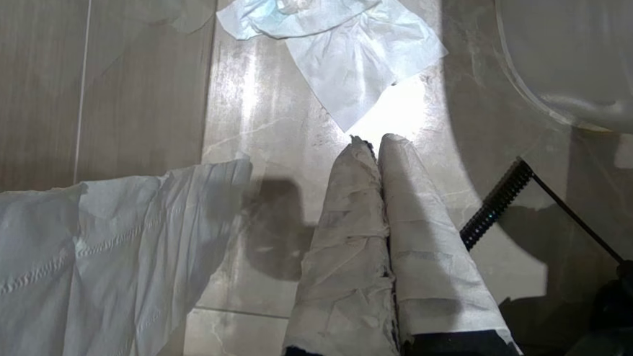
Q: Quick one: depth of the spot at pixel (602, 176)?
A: 59.8 cm
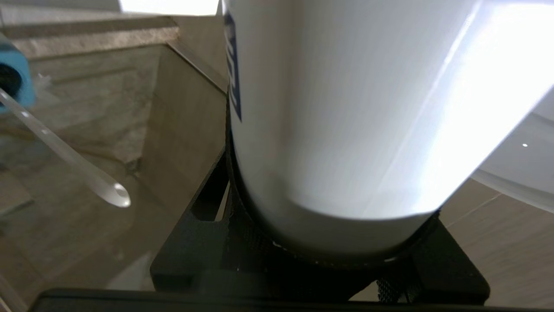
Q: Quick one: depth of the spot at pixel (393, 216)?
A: 6.4 cm
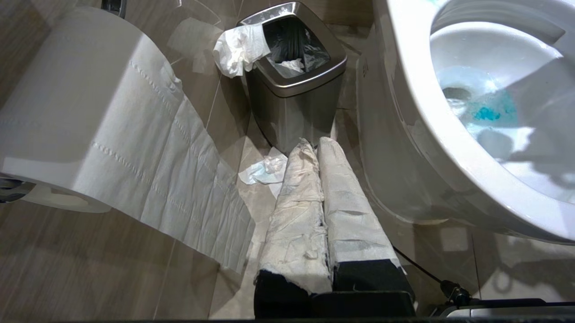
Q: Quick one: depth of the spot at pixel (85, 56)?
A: 15.5 cm
